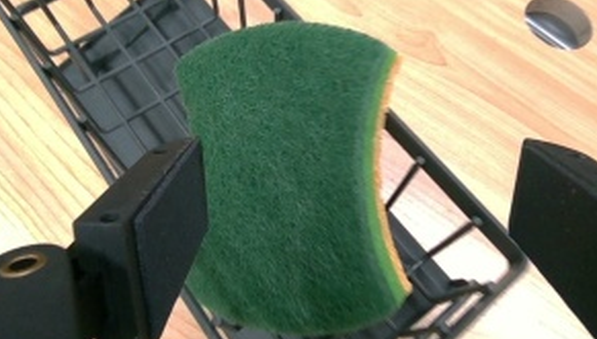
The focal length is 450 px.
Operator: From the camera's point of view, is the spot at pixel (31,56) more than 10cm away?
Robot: Yes
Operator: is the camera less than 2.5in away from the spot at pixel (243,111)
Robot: No
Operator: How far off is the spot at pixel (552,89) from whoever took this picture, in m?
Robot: Around 0.284m
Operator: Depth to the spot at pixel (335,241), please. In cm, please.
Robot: Around 13.7cm
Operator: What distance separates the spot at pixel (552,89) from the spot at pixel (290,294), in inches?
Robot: Around 9.5in
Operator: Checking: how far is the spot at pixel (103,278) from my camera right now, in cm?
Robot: Around 6.9cm
